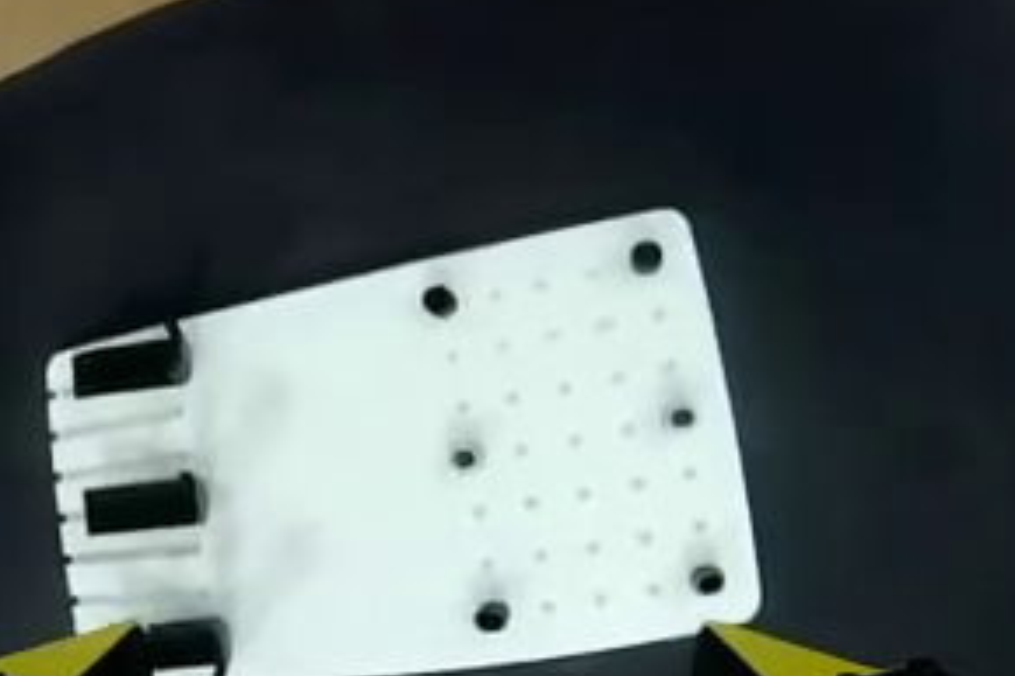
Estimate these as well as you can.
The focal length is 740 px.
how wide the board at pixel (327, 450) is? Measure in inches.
About 6.3 in.
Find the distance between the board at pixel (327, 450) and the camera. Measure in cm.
Looks like 29.2 cm.
